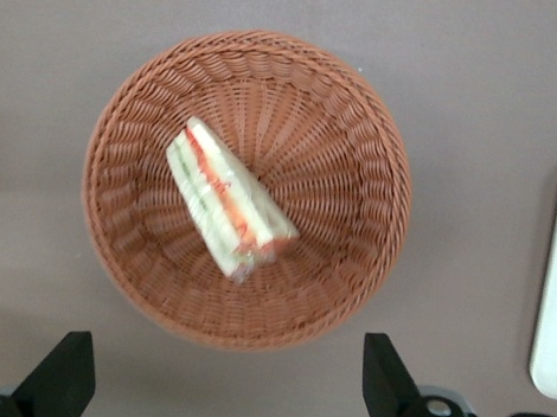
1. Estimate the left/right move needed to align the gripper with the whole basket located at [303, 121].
right: 5 cm
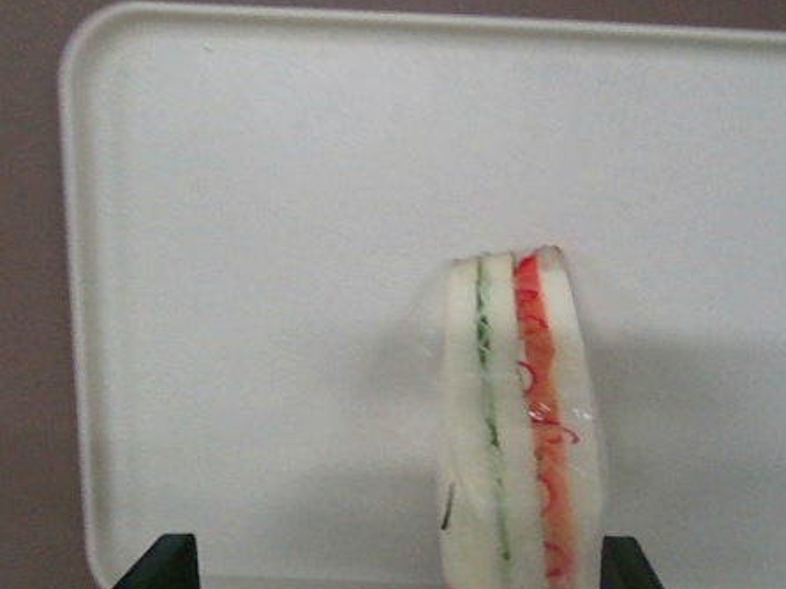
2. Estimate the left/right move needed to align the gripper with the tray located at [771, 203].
right: 14 cm
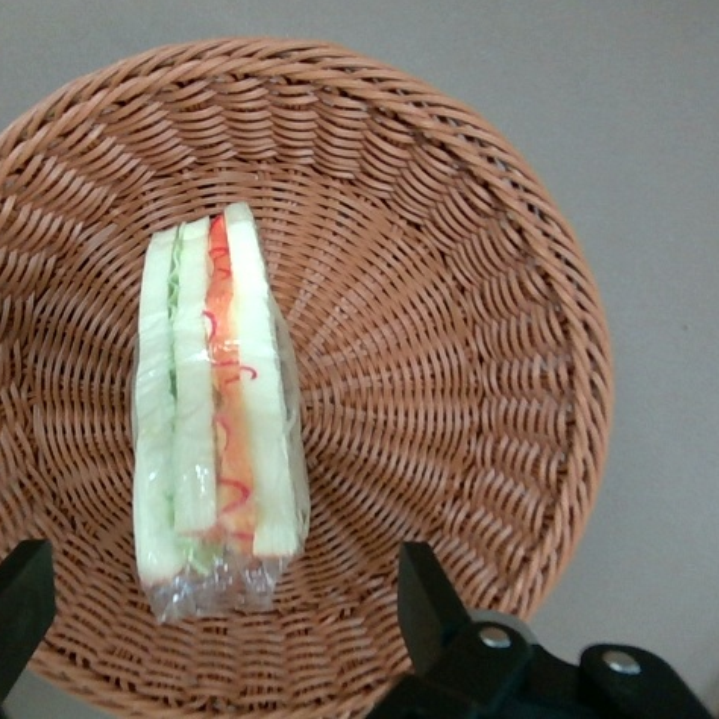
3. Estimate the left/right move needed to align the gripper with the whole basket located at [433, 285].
right: 9 cm
